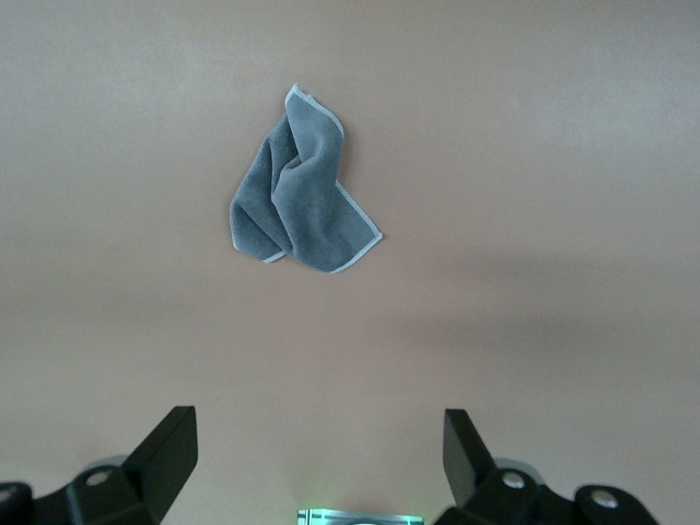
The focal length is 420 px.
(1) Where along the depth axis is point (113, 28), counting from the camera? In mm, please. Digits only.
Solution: 478
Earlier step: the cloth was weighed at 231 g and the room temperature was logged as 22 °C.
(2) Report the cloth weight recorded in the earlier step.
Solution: 231 g
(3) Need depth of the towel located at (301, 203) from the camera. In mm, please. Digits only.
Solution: 489
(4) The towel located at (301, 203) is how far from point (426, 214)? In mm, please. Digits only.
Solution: 156
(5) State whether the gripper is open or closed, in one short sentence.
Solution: The gripper is open.
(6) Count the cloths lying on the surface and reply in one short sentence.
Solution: There is one cloth on the surface.
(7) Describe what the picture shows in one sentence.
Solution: A crumpled blue-grey cloth with light blue edging lies on a plain beige surface, with two black gripper fingers and a green-lit object at the bottom edge.
